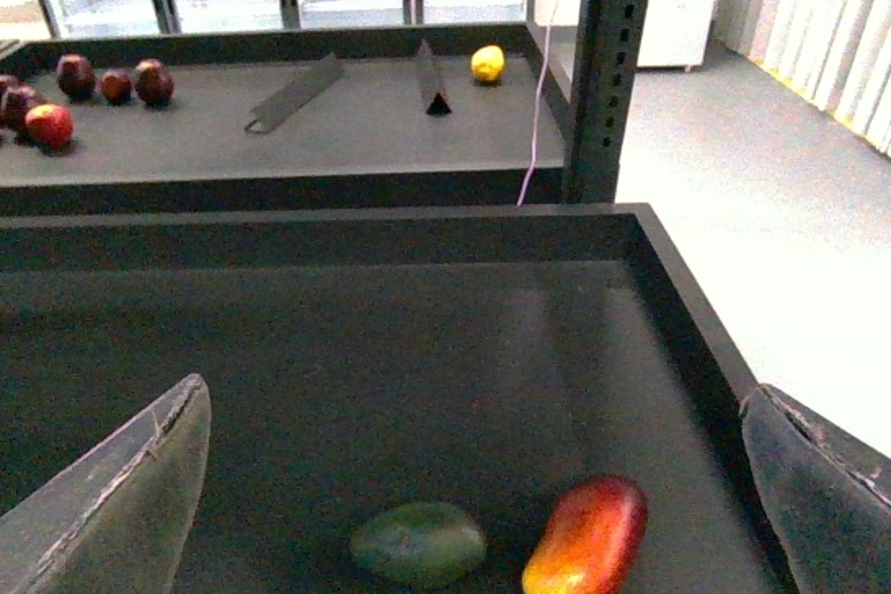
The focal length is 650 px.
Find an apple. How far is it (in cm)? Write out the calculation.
Pixel: (51, 126)
Edge pixels: (49, 105), (49, 149)
Apparent span = 149 - 105 = 44 px
Physical span ≈ 7.7 cm
Distance = focal length · physical span / apparent span = 650 · 7.7 / 44 = 113.8 cm
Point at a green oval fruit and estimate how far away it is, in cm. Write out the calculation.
Pixel: (420, 544)
Edge pixels: (350, 545), (485, 545)
Apparent span = 485 - 350 = 135 px
Physical span ≈ 10.1 cm
Distance = focal length · physical span / apparent span = 650 · 10.1 / 135 = 48.6 cm
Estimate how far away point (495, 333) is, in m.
0.73
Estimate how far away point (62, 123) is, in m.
1.13
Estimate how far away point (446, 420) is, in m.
0.62
